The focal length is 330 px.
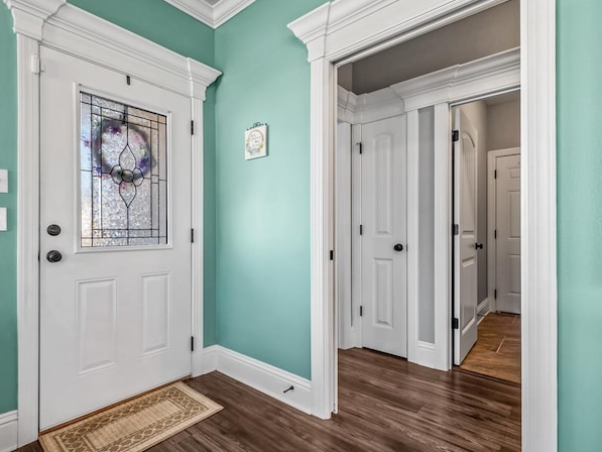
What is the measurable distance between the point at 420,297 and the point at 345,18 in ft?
6.92

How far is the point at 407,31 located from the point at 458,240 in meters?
1.67

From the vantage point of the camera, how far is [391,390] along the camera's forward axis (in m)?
2.29

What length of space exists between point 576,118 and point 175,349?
2.54 metres

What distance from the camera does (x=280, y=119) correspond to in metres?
2.18

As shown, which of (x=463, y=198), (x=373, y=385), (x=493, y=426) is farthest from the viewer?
(x=463, y=198)

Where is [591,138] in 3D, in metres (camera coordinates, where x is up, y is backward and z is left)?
(0.31, -1.20, -1.02)

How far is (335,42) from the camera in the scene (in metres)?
1.90

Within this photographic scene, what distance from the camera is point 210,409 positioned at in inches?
79.1

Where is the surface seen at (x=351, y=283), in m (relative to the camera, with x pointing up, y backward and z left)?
(-0.54, -3.17, -0.48)

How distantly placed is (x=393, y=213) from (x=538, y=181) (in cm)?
169

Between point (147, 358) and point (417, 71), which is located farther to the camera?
point (417, 71)

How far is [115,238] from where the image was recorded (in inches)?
82.0

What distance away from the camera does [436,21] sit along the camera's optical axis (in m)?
1.60

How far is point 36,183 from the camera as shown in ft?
5.70

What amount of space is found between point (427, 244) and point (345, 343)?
1.19 m

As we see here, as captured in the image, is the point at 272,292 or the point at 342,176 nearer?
the point at 272,292

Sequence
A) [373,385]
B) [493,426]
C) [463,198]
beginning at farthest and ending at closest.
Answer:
[463,198]
[373,385]
[493,426]

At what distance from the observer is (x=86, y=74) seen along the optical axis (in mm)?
1940

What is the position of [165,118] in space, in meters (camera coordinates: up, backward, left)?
(0.76, -2.33, 0.95)

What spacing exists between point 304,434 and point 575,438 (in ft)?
3.86

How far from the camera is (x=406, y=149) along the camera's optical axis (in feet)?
9.39

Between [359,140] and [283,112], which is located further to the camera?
[359,140]
